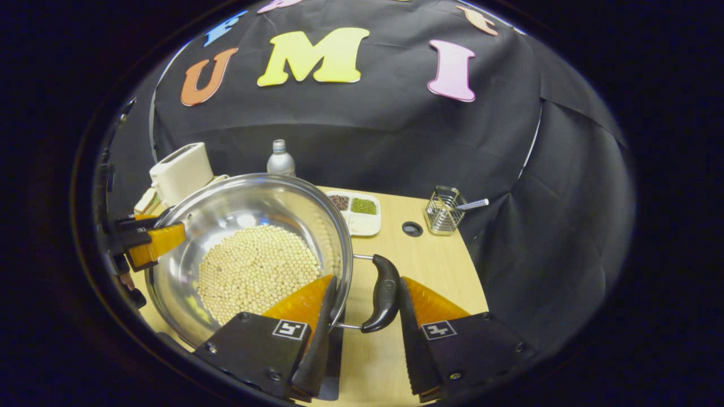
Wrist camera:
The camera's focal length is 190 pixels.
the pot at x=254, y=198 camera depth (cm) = 22.0
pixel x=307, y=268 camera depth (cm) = 18.4
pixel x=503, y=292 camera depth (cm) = 55.0
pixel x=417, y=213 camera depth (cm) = 48.4
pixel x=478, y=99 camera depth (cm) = 41.6
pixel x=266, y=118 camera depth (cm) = 49.6
